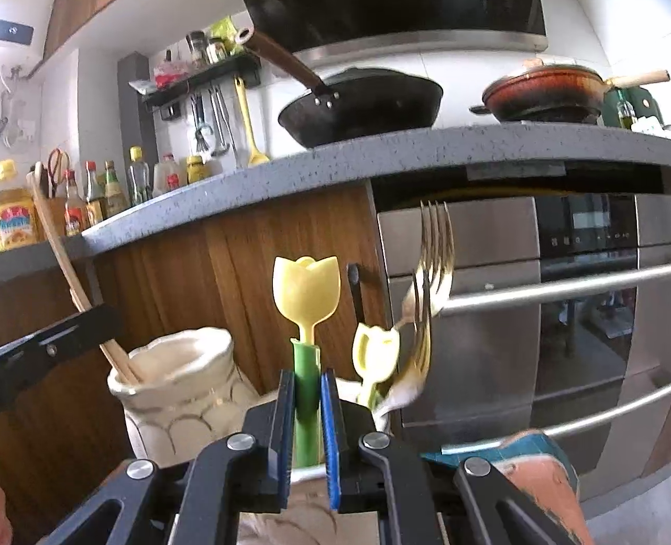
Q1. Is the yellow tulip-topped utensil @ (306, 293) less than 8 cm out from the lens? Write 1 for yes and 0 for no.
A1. 0

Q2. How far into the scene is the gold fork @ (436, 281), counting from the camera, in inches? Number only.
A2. 5.8

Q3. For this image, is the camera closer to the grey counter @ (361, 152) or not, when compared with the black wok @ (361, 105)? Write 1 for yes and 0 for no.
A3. 1

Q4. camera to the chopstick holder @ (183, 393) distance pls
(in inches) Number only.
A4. 5.5

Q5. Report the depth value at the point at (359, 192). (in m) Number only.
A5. 0.370

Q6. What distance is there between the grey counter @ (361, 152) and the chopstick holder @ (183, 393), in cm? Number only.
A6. 28.8

